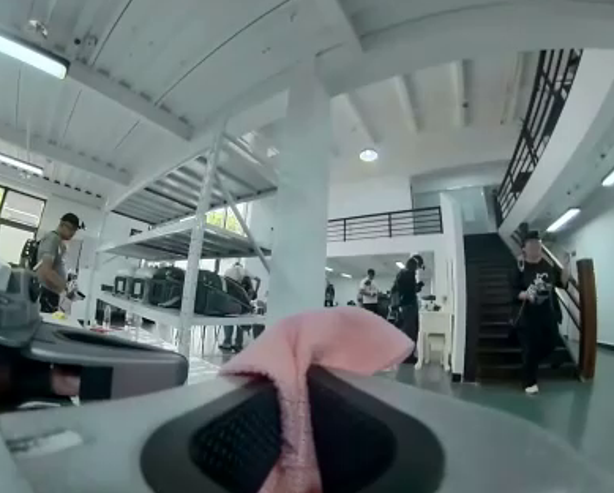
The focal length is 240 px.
Q: Can you tell how far the pink cloth at (303, 361) is from the camera? Reply in plain English.
A: I'd estimate 0.10 m.
Q: How far from the camera would you say the spot at pixel (295, 141) is? Reply in plain English.
A: Around 1.39 m.
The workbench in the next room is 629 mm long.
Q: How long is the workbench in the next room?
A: 629 mm long
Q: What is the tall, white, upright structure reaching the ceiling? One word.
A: Pillar
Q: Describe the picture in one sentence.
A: A gripper holds a pink cloth in a large white room with metal shelves, a staircase and several people standing around.
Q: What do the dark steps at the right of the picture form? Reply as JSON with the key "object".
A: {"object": "staircase"}
Q: Give the depth of the spot at pixel (299, 367) relative to the camera. Reply in plain English.
A: 0.10 m.
